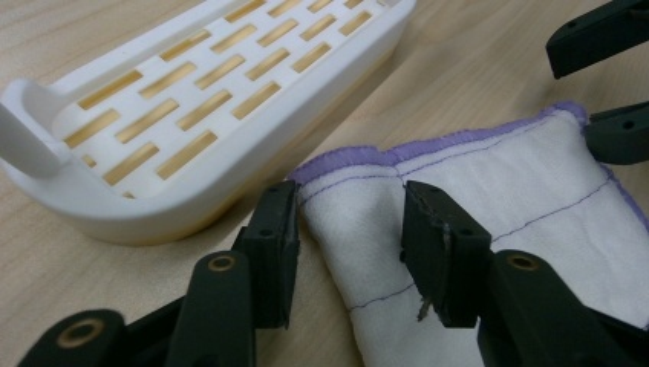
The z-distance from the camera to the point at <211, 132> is 10.9 cm.
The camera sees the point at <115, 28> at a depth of 13.6 cm.
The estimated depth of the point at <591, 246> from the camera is 12.2 cm.
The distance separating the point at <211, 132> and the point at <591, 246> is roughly 14.2 cm.
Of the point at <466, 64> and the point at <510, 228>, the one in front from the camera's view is the point at <510, 228>.
